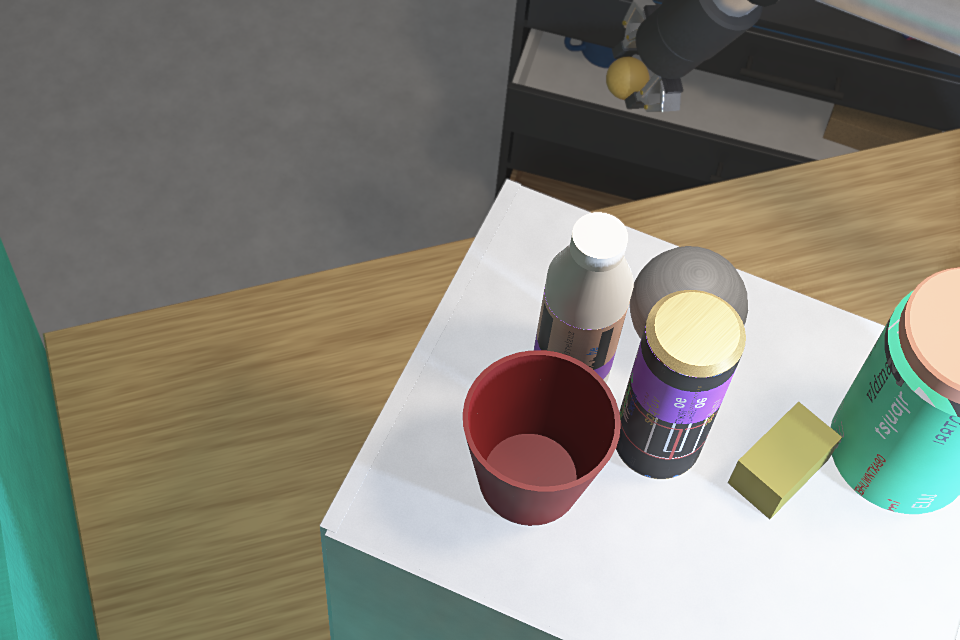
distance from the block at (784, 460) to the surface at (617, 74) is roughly 0.66 m
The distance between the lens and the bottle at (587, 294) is 0.79 m.
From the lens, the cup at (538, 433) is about 0.87 m away.
